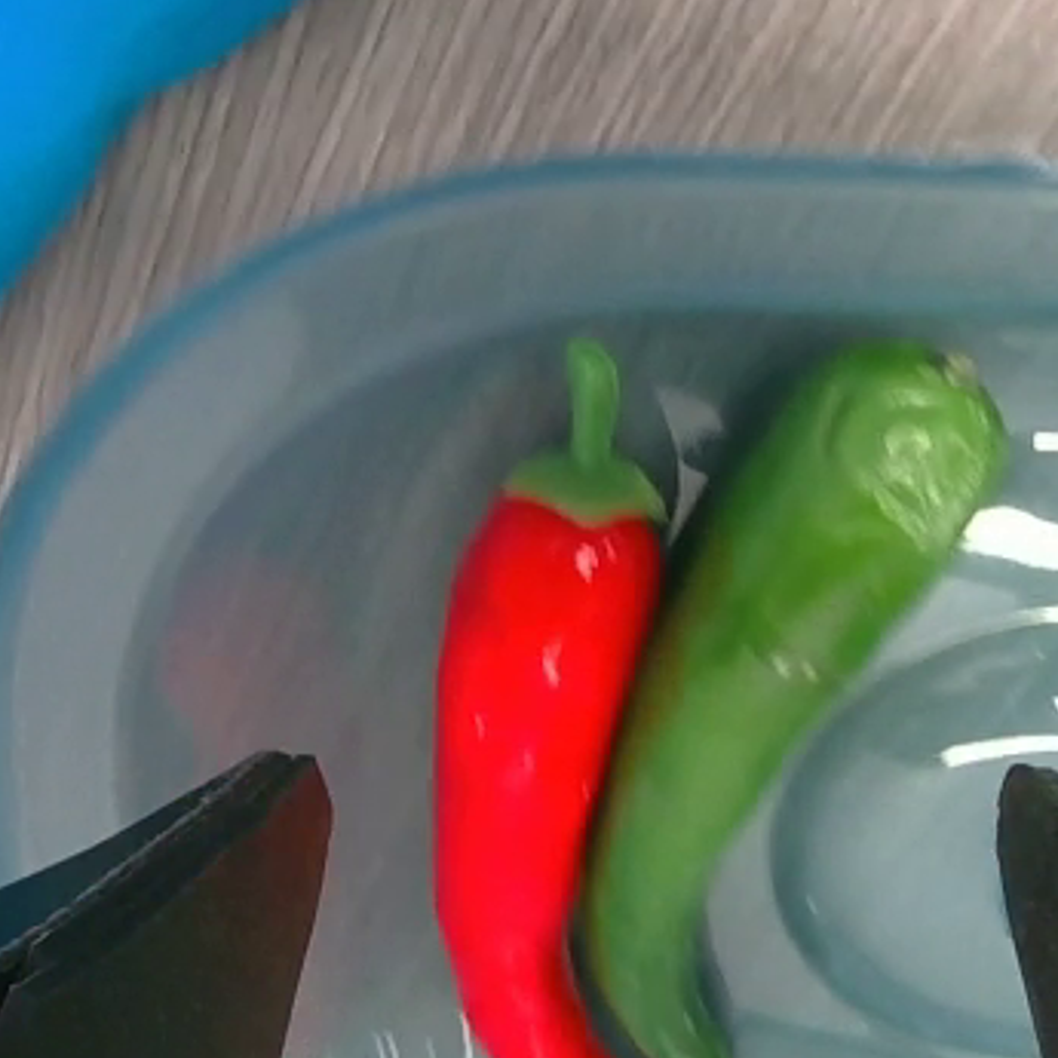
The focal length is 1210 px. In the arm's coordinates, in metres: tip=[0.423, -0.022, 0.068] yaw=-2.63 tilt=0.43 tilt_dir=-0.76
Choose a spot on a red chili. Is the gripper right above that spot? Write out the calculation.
Red chili: at (556, 571)
Spot straight below the gripper: (682, 693)
Error right in the picture ≈ -0.017 m
Error up in the picture ≈ 0.020 m
Picture right, in the arm's axes = (cos(yaw), sin(yaw)) = (cos(-2.63), sin(-2.63)) = (-0.872, -0.490)
Picture up, in the arm's axes = (-sin(yaw), cos(yaw)) = (0.490, -0.872)
Move = error right × picture right + error up × picture up = -0.017 × (-0.872, -0.490) + 0.020 × (0.490, -0.872) = (0.025, -0.009) m
Target = tip + move = (0.423, -0.022) + (0.025, -0.009) = (0.448, -0.031) m
Length of the move = √(0.025² + (-0.009)²) = 0.027 m
Lined up (within 0.02 m)? 0.027 ≥ 0.02, so no
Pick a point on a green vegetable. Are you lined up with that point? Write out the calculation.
Green vegetable: at (851, 507)
Spot straight below the gripper: (682, 693)
Error right in the picture ≈ 0.021 m
Error up in the picture ≈ 0.029 m
Picture right, in the arm's axes = (cos(yaw), sin(yaw)) = (cos(-2.63), sin(-2.63)) = (-0.872, -0.490)
Picture up, in the arm's axes = (-sin(yaw), cos(yaw)) = (0.490, -0.872)
Move = error right × picture right + error up × picture up = 0.021 × (-0.872, -0.490) + 0.029 × (0.490, -0.872) = (-0.004, -0.036) m
Target = tip + move = (0.423, -0.022) + (-0.004, -0.036) = (0.419, -0.058) m
Length of the move = √((-0.004)² + (-0.036)²) = 0.036 m
Lined up (within 0.02 m)? 0.036 ≥ 0.02, so no
